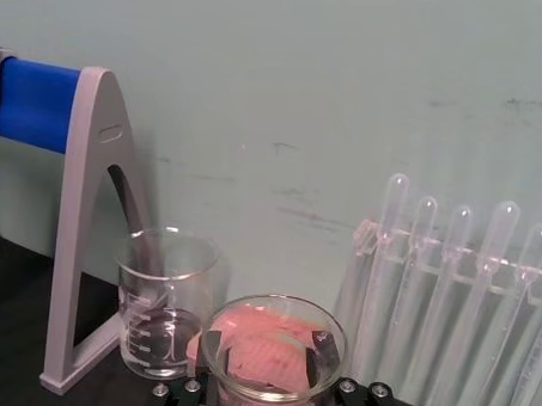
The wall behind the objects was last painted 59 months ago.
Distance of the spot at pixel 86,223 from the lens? It's about 0.381 meters away.
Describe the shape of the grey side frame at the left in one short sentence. It is shaped like a tall, narrow letter A.
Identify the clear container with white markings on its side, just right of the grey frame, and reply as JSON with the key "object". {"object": "beaker"}
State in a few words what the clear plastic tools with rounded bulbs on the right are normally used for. Transferring small amounts of liquid
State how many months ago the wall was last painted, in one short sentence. The wall was last painted 59 months ago.
